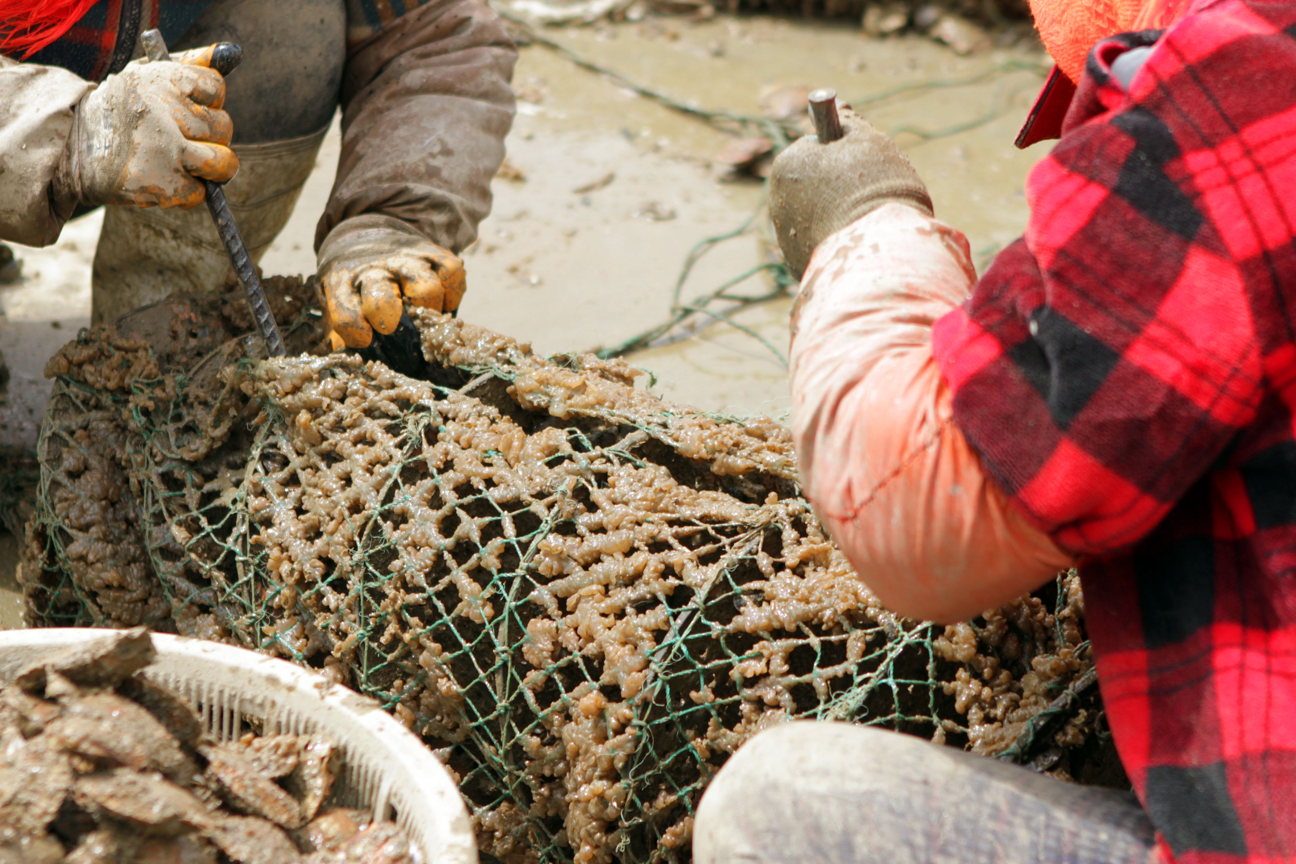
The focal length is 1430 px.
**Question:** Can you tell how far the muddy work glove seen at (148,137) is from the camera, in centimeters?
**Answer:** 107.4 centimeters.

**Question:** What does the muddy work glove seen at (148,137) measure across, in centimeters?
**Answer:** 11.6 centimeters.

